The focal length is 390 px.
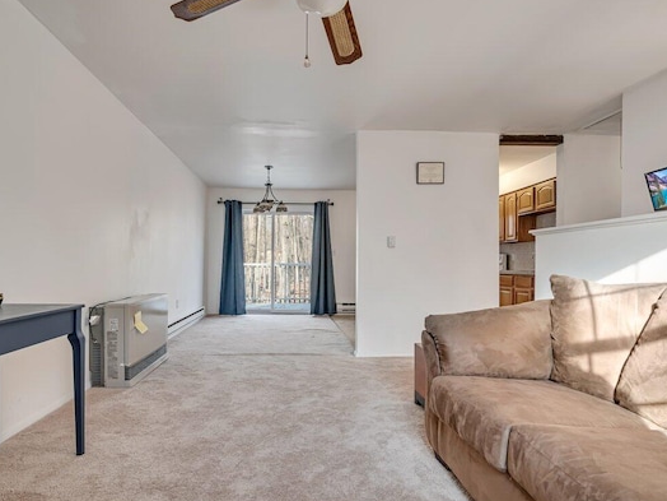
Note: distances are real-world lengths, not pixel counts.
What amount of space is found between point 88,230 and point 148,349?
3.65ft

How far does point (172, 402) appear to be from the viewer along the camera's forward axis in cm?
256

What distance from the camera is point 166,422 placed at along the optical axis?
222 cm

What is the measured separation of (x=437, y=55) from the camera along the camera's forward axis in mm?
2707

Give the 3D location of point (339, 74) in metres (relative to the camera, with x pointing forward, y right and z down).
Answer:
(2.91, 0.03, -1.28)

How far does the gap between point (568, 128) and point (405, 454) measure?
3.76 meters

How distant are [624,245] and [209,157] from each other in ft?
14.5

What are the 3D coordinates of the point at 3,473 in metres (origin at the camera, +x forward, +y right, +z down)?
(1.60, -1.44, 0.97)

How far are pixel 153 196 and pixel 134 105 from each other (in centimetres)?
109

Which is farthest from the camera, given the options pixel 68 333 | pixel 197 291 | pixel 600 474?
pixel 197 291

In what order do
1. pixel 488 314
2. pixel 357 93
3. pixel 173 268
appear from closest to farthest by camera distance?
pixel 488 314, pixel 357 93, pixel 173 268

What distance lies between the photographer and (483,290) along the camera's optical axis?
4.24 m

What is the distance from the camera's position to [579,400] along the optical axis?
160 cm

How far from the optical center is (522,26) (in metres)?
2.40

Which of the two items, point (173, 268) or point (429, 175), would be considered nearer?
point (429, 175)

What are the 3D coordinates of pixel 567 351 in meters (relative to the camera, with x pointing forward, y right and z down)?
(1.83, 1.03, 0.45)

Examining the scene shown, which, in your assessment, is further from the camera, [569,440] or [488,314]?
[488,314]

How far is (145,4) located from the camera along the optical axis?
206cm

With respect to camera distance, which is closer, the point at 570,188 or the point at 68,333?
the point at 68,333

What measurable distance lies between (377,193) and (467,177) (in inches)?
38.5

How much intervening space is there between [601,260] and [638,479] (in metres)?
2.06

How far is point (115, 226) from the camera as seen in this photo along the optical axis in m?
3.21

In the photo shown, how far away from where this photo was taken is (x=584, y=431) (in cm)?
130
